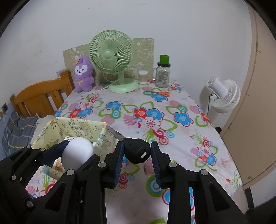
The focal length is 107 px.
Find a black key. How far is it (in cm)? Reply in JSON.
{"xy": [136, 150], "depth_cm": 11.6}
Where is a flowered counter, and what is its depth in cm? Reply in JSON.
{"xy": [172, 124], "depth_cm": 36.1}
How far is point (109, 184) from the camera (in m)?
0.07
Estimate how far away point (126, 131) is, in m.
0.34
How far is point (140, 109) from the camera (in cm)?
43.1
